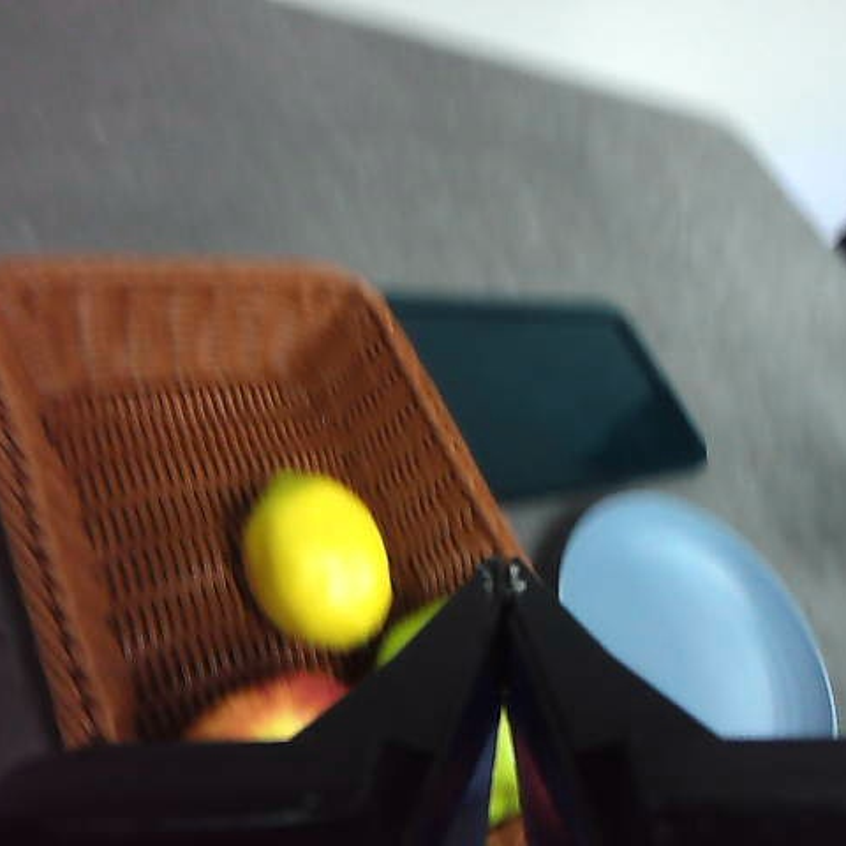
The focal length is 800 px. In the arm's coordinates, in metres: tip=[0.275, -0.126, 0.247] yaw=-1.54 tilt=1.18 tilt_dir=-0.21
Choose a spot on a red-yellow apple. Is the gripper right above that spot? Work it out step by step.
Red-yellow apple: at (275, 709)
Spot straight below the gripper: below the picture
Error right in the picture ≈ 0.000 m
Error up in the picture ≈ 0.039 m
Picture right, in the arm's axes = (cos(yaw), sin(yaw)) = (cos(-1.54), sin(-1.54)) = (0.031, -1.000)
Picture up, in the arm's axes = (-sin(yaw), cos(yaw)) = (1.000, 0.031)
Move = error right × picture right + error up × picture up = 0.000 × (0.031, -1.000) + 0.039 × (1.000, 0.031) = (0.039, 0.001) m
Target = tip + move = (0.275, -0.126) + (0.039, 0.001) = (0.314, -0.125) m
Length of the move = √(0.039² + 0.001²) = 0.039 m
Lined up (within 0.02 m)? 0.039 ≥ 0.02, so no
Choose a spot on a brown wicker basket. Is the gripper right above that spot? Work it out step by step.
Brown wicker basket: at (140, 392)
Spot straight below the gripper: below the picture
Error right in the picture ≈ -0.078 m
Error up in the picture ≈ 0.198 m
Picture right, in the arm's axes = (cos(yaw), sin(yaw)) = (cos(-1.54), sin(-1.54)) = (0.031, -1.000)
Picture up, in the arm's axes = (-sin(yaw), cos(yaw)) = (1.000, 0.031)
Move = error right × picture right + error up × picture up = -0.078 × (0.031, -1.000) + 0.198 × (1.000, 0.031) = (0.196, 0.084) m
Target = tip + move = (0.275, -0.126) + (0.196, 0.084) = (0.471, -0.042) m
Length of the move = √(0.196² + 0.084²) = 0.213 m
Lined up (within 0.02 m)? 0.213 ≥ 0.02, so no
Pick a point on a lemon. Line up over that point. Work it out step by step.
Lemon: at (316, 556)
Spot straight below the gripper: below the picture
Error right in the picture ≈ 0.007 m
Error up in the picture ≈ 0.106 m
Picture right, in the arm's axes = (cos(yaw), sin(yaw)) = (cos(-1.54), sin(-1.54)) = (0.031, -1.000)
Picture up, in the arm's axes = (-sin(yaw), cos(yaw)) = (1.000, 0.031)
Move = error right × picture right + error up × picture up = 0.007 × (0.031, -1.000) + 0.106 × (1.000, 0.031) = (0.106, -0.004) m
Target = tip + move = (0.275, -0.126) + (0.106, -0.004) = (0.381, -0.130) m
Length of the move = √(0.106² + (-0.004)²) = 0.106 m
Lined up before moving (within 0.02 m)? 0.106 ≥ 0.02, so no
